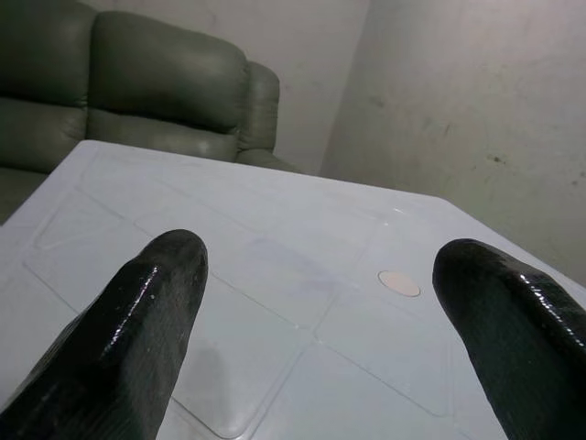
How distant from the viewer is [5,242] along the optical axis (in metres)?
0.298

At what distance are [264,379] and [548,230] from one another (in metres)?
0.904

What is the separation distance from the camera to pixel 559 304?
0.220 feet

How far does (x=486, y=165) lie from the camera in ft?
3.536

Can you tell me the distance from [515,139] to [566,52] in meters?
0.222

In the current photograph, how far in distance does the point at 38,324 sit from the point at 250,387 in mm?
136

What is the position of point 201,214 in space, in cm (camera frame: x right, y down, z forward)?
(-11.8, -0.5, 45.2)

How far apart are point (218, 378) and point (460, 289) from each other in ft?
0.593

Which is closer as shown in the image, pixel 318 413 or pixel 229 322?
pixel 318 413

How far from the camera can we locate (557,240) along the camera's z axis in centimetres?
87.4

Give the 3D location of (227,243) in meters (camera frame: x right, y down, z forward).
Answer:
(-0.076, 0.026, 0.397)

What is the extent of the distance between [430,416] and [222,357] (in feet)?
0.464

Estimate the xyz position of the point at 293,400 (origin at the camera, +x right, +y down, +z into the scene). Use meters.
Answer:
(-0.004, 0.111, 0.227)

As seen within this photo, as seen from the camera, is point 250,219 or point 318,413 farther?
point 250,219

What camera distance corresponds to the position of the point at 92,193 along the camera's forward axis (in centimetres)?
42.4

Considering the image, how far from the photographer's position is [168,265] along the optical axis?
0.253 ft

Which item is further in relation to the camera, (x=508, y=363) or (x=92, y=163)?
(x=92, y=163)

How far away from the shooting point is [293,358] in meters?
0.261

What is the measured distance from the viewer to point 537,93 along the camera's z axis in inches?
38.04

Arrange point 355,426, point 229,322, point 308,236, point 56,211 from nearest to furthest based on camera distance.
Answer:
point 355,426 < point 229,322 < point 56,211 < point 308,236

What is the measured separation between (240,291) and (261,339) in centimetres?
6.0

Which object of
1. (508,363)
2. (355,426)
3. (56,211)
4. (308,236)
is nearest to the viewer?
(508,363)

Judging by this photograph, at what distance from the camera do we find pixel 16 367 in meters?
0.199
